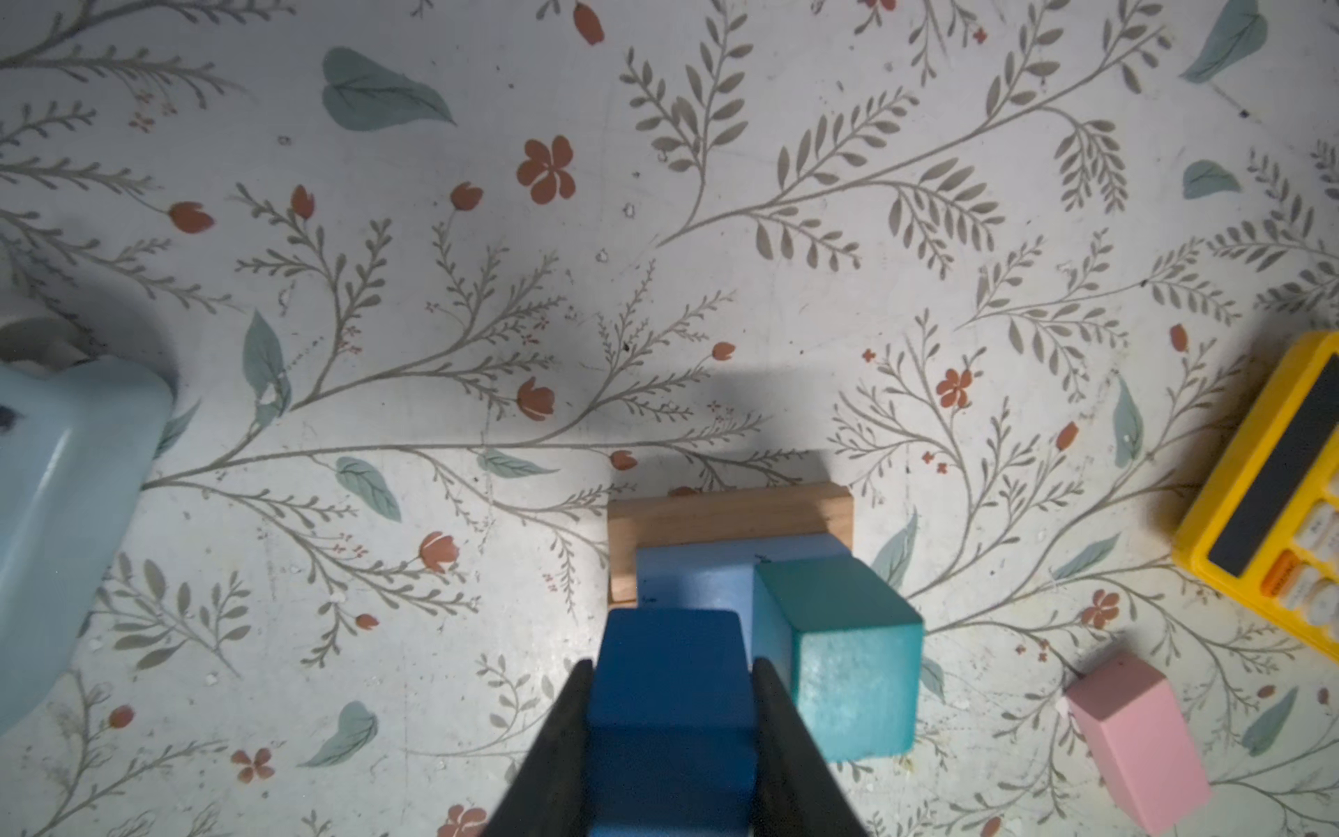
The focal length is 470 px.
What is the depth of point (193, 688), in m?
0.142
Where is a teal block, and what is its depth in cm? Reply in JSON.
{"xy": [839, 635], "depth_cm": 9.8}
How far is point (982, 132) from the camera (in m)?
0.144
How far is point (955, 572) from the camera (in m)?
0.169
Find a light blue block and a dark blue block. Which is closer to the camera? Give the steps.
Light blue block: pixel (699, 577), depth ~ 12.5 cm
Dark blue block: pixel (671, 719), depth ~ 8.0 cm
Depths: 8.0 < 12.5
Answer: dark blue block
